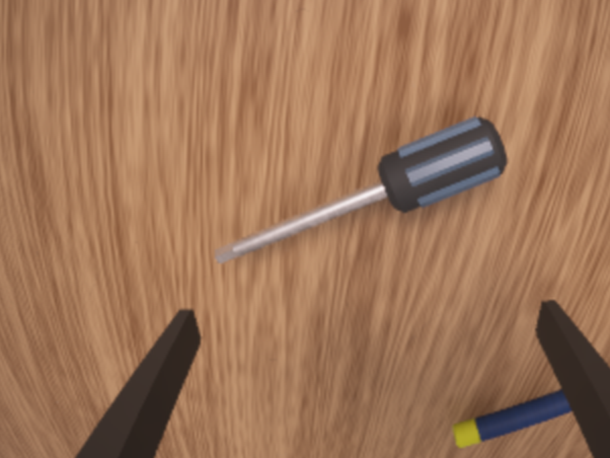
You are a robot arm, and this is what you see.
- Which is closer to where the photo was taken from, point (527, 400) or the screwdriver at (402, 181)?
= screwdriver at (402, 181)
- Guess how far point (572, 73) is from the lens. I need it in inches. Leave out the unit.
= 5.9
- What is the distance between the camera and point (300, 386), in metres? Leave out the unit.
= 0.243
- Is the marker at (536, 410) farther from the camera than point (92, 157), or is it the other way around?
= marker at (536, 410)
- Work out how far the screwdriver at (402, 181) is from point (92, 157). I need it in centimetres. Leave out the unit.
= 14.0
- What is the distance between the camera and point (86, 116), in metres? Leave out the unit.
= 0.182
